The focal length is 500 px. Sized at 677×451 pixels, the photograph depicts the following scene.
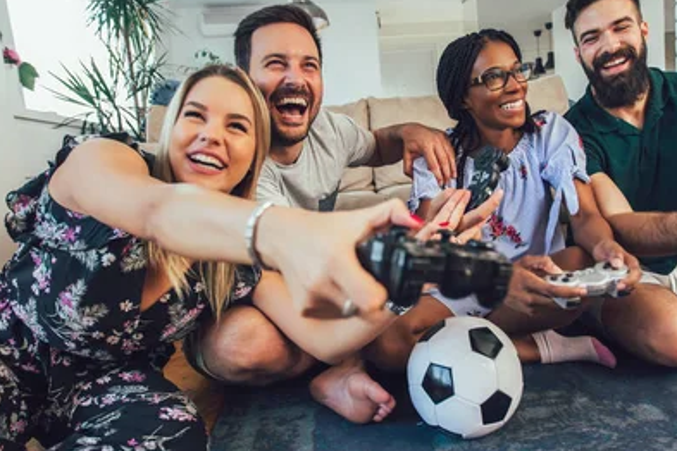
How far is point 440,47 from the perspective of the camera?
26.2 ft

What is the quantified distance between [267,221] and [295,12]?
43.2 inches

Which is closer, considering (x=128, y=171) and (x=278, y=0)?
(x=128, y=171)

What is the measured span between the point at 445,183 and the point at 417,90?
7.63m

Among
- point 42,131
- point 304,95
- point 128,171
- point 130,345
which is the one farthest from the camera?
point 42,131

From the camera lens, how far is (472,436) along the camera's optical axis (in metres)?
1.02

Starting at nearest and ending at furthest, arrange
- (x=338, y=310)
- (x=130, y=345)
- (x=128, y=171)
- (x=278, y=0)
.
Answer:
(x=338, y=310)
(x=128, y=171)
(x=130, y=345)
(x=278, y=0)

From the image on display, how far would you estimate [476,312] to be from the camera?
141cm

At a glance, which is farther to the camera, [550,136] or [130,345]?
[550,136]

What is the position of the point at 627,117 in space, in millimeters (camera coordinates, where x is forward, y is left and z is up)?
(1460, -914, 340)

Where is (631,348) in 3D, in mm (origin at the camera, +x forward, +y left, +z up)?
(1258, -790, -332)

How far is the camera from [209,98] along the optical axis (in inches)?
38.8

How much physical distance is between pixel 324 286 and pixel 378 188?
8.36 feet

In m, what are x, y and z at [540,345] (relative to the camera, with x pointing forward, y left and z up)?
(1.36, -0.58, -0.34)

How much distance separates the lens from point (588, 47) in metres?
1.47

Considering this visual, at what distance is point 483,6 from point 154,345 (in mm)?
6161

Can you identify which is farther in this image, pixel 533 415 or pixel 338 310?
pixel 533 415

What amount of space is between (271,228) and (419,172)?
94cm

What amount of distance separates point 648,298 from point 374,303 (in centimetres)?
110

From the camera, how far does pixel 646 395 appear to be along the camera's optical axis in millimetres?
1112

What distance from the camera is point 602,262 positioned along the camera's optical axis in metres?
1.02

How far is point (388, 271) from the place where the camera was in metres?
0.45

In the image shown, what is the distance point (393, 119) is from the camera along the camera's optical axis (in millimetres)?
3122
